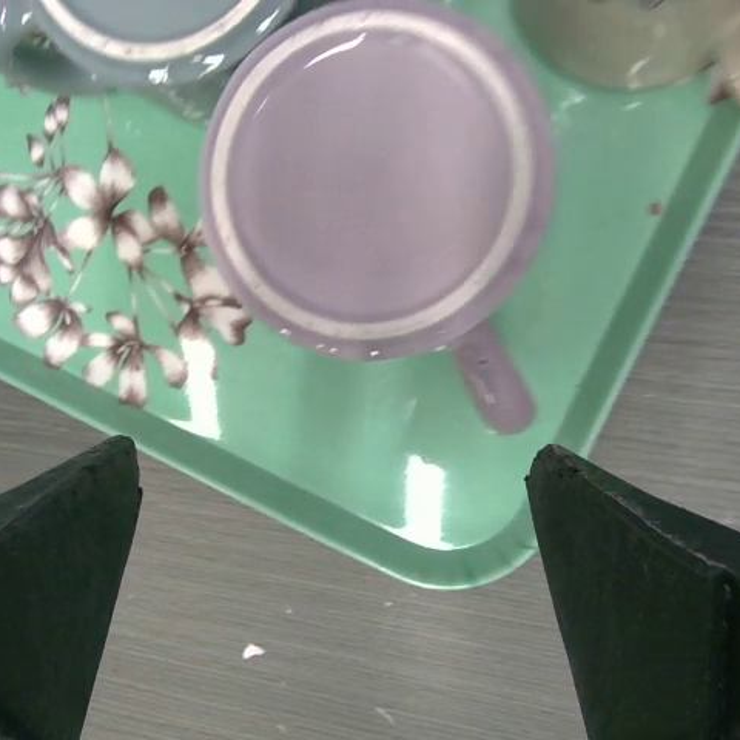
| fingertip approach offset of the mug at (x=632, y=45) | 0.141 meters. |
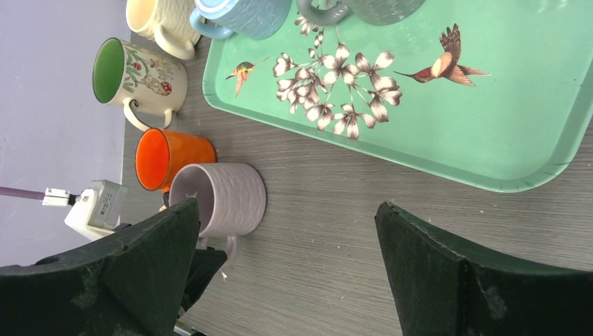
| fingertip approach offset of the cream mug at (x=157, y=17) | 0.376 meters. |
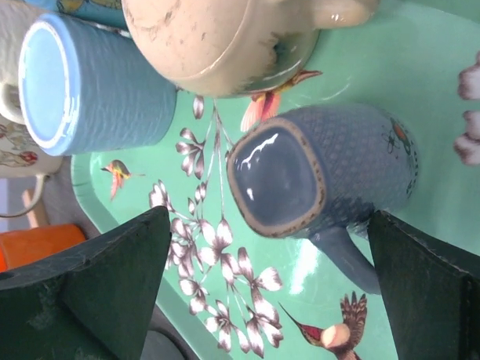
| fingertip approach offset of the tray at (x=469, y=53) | 0.067 meters. |
